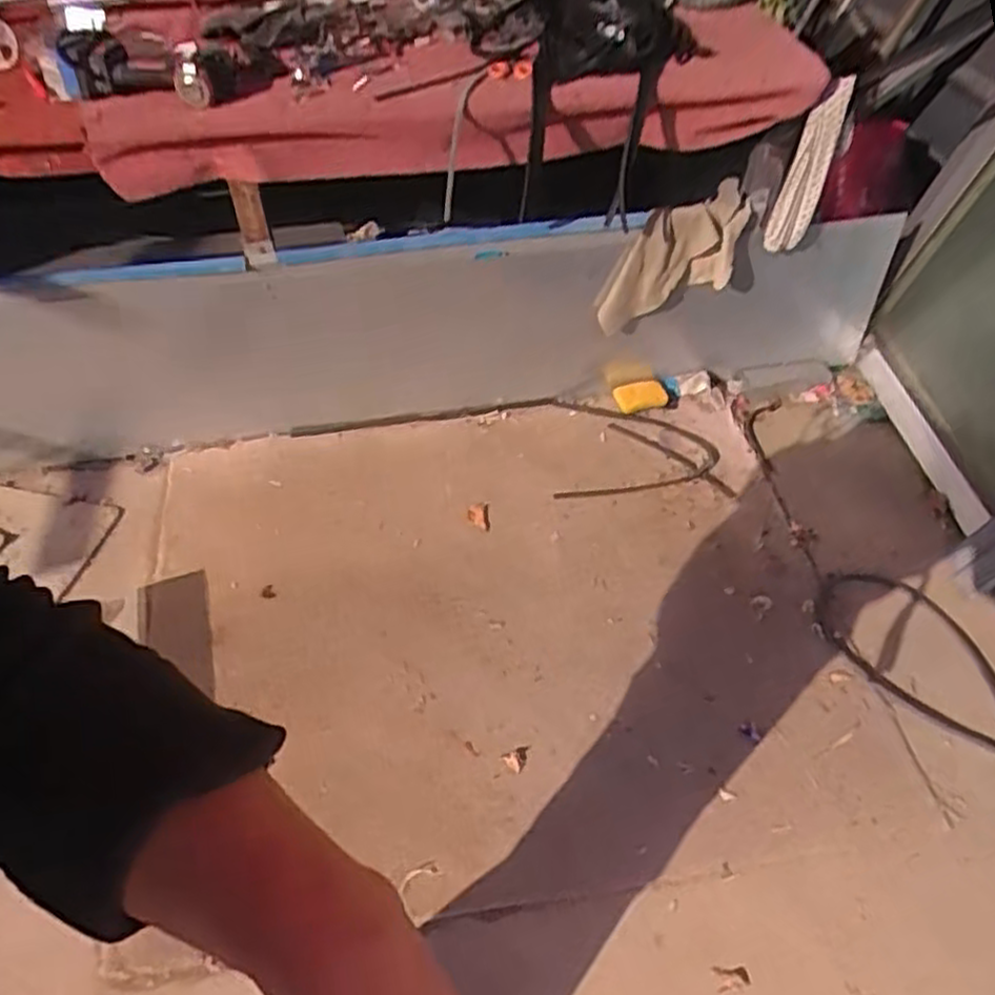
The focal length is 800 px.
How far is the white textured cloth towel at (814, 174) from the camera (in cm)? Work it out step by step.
Edges: (846, 76), (778, 253)
True size ≈ 32.5 cm
Apparent size = √((846 - 778)² + (253 - 76)²) = 190 px
Depth = focal length × true size / apparent size = 800 × 32.5 / 190 = 136.8 cm
